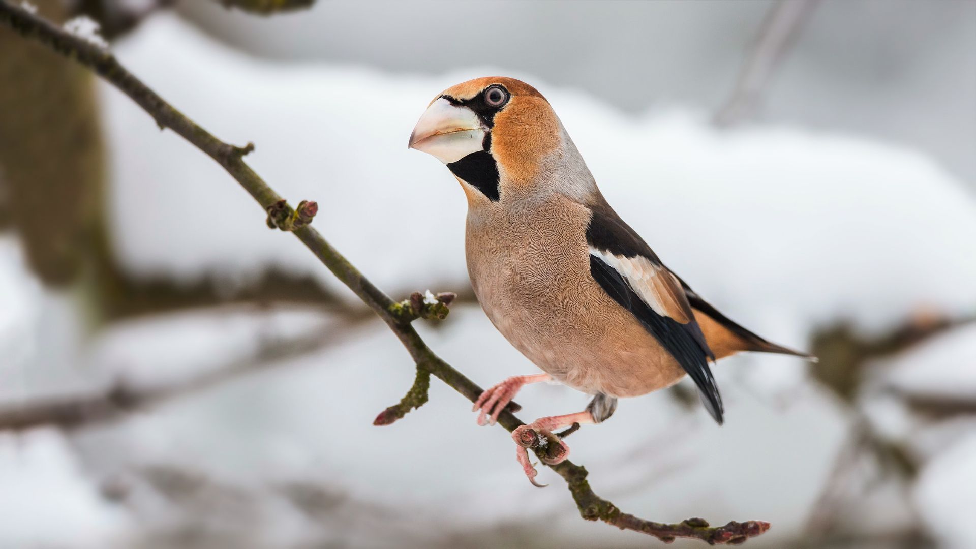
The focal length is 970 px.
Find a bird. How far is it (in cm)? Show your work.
Location: (567, 267)
Edge pixels: (447, 91), (720, 422)
Size in the image = √((720 − 447)² + (422 − 91)²) = 429 px
True size ≈ 14.8 cm
Depth = focal length × true size ÷ size in the image = 970 × 14.8 ÷ 429 = 33.5 cm
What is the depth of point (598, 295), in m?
0.34
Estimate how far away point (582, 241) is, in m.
0.34
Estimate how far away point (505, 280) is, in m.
0.33
